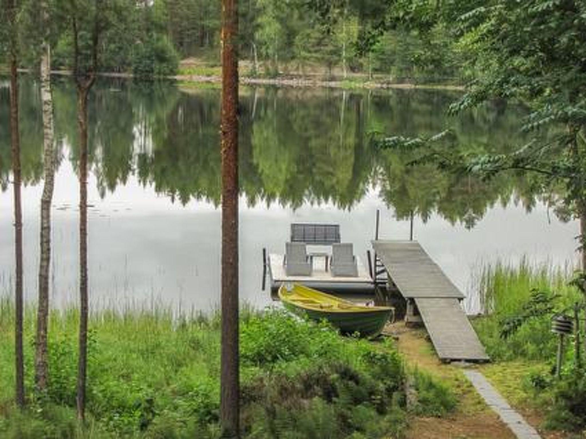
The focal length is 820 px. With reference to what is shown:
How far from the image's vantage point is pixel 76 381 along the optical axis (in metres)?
13.0

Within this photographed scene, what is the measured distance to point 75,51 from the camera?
11.1 meters

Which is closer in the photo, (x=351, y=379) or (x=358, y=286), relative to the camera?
(x=351, y=379)

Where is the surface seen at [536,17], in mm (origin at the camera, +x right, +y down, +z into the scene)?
(2497, -2083, 8391)

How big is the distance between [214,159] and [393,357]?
33907 millimetres

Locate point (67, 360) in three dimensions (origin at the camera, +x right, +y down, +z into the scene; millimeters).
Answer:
(-3829, 2401, 13859)

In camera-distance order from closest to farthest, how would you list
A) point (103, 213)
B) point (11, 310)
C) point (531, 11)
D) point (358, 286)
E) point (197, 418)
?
point (531, 11) < point (197, 418) < point (11, 310) < point (358, 286) < point (103, 213)

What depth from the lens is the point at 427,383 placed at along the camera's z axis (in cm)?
1389

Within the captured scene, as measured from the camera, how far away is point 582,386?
475 inches

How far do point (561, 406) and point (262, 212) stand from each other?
85.9 ft

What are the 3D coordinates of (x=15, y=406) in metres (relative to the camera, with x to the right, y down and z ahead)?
(-4.00, 2.70, 11.79)

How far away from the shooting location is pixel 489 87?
9.76 meters

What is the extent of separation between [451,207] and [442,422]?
27498 millimetres

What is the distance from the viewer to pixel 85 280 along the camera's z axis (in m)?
11.9

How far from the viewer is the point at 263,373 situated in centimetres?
1350

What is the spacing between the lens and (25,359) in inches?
563

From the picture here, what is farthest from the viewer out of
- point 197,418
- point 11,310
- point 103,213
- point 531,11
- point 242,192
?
point 242,192

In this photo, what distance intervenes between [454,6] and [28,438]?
24.8 ft

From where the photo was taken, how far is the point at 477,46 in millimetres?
14016

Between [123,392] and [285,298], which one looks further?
[285,298]

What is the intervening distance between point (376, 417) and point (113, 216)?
24838mm

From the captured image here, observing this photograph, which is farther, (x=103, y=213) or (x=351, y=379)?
(x=103, y=213)

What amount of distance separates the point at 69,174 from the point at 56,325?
93.2 ft
